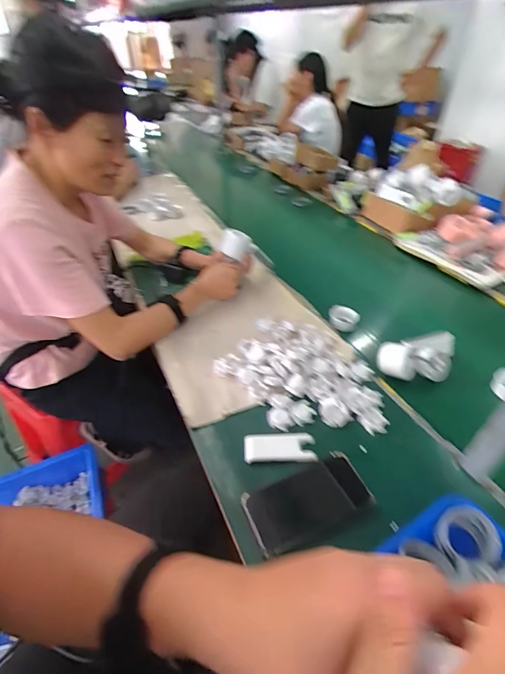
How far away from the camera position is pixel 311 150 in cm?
162.3

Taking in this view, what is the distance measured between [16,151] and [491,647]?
913mm

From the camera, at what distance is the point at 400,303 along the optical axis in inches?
62.44

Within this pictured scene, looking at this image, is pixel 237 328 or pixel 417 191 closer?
pixel 237 328

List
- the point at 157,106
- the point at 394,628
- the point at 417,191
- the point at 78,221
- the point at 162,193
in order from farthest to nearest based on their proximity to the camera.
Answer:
the point at 162,193 > the point at 417,191 > the point at 78,221 > the point at 157,106 > the point at 394,628

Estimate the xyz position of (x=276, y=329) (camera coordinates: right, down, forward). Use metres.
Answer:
(0.051, -0.015, 0.749)

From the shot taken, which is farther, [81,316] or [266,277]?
[266,277]

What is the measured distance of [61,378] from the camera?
0.85 metres

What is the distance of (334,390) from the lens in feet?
1.97

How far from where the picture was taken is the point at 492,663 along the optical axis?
146 millimetres

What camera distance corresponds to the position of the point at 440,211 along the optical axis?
3.427ft

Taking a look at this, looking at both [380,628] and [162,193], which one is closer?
[380,628]

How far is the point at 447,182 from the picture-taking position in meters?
1.08

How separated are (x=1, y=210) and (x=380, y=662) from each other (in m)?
0.77

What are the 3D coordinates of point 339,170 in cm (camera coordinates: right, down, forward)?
(35.9, -69.1, 144.4)

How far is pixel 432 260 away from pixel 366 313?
0.73m

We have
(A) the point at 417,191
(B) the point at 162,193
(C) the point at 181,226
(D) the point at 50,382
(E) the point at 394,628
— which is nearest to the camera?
(E) the point at 394,628

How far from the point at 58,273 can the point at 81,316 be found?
0.09 metres

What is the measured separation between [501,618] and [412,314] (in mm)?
1575

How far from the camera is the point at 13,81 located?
660 mm

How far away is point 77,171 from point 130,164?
1.29 metres

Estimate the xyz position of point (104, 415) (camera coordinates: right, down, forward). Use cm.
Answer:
(-38.6, 20.5, 90.9)

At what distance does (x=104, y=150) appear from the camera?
25.46 inches
